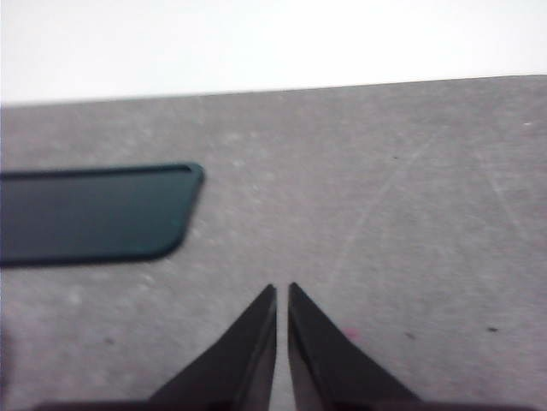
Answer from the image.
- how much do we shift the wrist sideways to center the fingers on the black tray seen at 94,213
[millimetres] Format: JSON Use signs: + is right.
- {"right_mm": -182}
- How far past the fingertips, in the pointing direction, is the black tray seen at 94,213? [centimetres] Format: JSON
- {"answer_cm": 24.7}
